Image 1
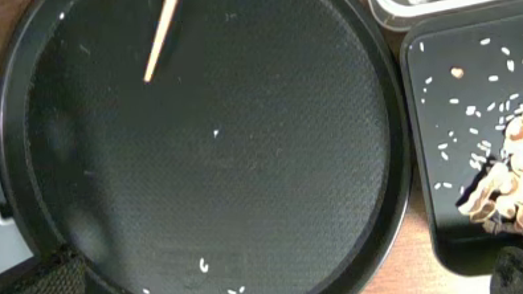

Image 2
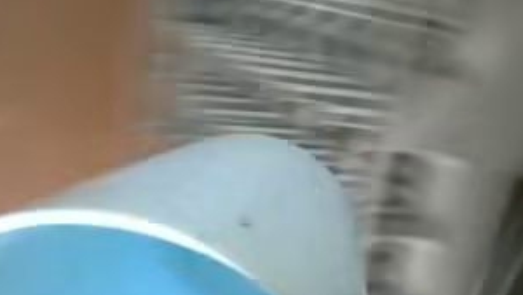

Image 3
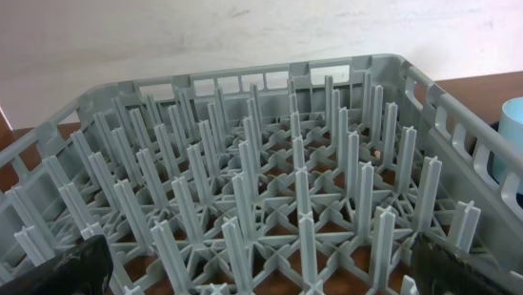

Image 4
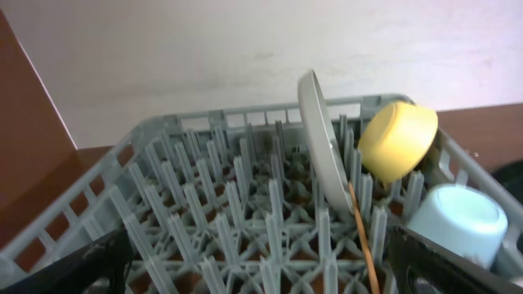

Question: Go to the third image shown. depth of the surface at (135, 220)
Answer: Approximately 298 mm.

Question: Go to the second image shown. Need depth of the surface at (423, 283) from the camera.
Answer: It's roughly 252 mm from the lens.

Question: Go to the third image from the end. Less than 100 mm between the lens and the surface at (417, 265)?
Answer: Nope.

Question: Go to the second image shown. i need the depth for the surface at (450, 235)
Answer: The camera is 248 mm from the surface at (450, 235).

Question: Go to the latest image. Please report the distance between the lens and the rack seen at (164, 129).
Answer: Maybe 535 mm.

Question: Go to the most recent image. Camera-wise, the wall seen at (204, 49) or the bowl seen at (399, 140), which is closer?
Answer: The nearer one is the bowl.

